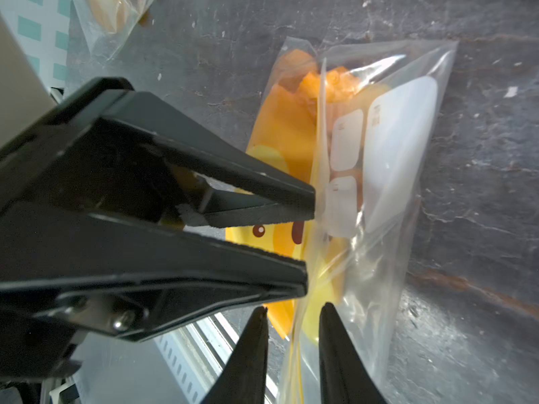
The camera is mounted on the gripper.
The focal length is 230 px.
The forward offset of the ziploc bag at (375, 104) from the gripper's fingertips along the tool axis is 8cm.
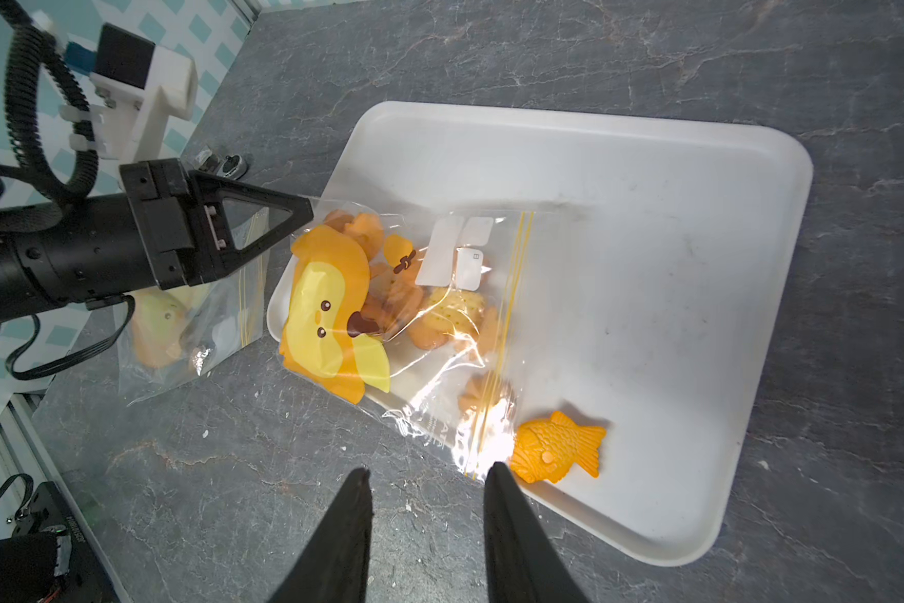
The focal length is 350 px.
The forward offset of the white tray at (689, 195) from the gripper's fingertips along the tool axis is 19cm.
